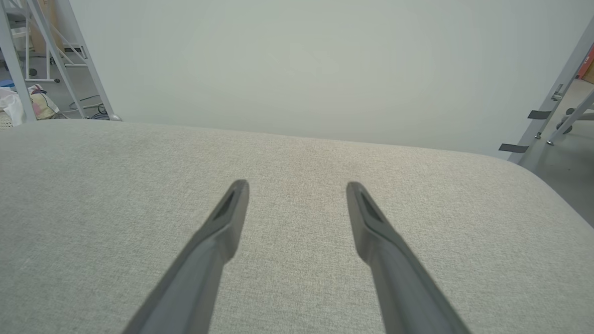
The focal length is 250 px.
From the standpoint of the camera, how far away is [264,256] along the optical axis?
0.246 metres

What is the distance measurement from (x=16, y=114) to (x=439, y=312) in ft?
5.662

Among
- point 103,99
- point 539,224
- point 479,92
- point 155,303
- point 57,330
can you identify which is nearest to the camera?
point 155,303

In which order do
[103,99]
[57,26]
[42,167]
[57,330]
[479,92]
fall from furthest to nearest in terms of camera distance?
[57,26]
[103,99]
[479,92]
[42,167]
[57,330]

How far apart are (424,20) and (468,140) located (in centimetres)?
32.7

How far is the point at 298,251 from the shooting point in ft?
0.831

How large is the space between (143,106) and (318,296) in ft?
2.579

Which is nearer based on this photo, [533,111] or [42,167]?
[42,167]

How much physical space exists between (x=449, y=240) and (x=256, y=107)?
1.813 feet

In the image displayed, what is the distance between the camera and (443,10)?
1.603 ft

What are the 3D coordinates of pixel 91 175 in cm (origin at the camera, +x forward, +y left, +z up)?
(33.2, 29.1, -1.3)

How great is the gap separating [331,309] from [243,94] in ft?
1.911

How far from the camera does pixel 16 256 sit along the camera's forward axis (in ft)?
0.756

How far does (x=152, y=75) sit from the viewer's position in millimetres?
675

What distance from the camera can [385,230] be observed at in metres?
0.082

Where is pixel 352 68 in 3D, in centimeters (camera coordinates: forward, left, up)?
(58.2, -13.2, 23.3)

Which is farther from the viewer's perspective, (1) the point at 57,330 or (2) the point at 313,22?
(2) the point at 313,22

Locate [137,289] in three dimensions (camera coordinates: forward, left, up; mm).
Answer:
(214, 143, -111)

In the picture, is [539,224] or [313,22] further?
[313,22]

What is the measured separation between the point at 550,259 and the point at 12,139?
855mm

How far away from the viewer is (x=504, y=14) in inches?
18.72

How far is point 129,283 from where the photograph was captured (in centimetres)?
21.8

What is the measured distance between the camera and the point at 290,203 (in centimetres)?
30.7
